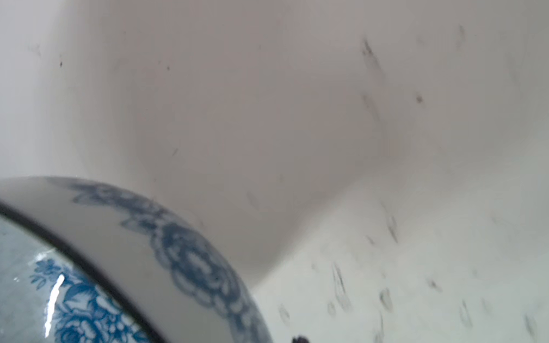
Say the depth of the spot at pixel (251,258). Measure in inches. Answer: 5.8 inches.
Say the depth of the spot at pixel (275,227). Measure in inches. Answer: 5.6 inches.
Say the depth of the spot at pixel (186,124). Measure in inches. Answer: 6.1 inches.
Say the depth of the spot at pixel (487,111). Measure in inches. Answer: 4.2 inches.
